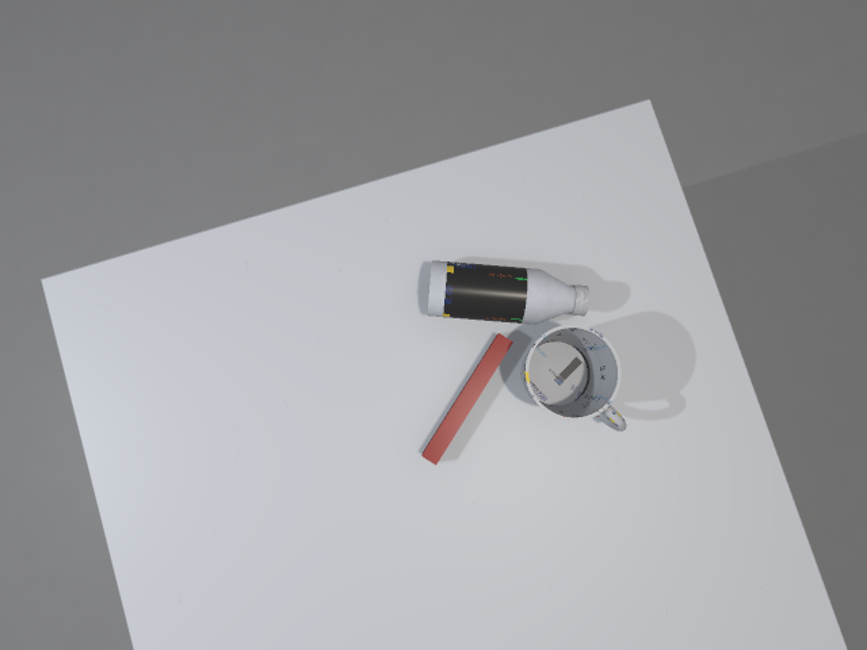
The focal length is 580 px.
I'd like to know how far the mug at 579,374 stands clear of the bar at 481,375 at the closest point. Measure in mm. approx. 17mm
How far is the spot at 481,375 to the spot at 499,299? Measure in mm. approx. 80mm
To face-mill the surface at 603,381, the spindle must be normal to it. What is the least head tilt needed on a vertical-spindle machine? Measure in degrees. approx. 84°
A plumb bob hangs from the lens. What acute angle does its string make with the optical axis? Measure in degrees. approx. 5°
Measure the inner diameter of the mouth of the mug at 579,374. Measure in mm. approx. 80mm
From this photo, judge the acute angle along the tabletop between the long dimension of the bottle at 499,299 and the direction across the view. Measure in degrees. approx. 5°
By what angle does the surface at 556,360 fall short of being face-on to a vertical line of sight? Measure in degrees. approx. 0°
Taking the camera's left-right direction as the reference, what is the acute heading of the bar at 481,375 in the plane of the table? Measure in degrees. approx. 57°
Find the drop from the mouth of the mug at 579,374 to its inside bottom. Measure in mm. approx. 71mm
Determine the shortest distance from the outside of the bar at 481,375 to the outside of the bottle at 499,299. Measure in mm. approx. 11mm
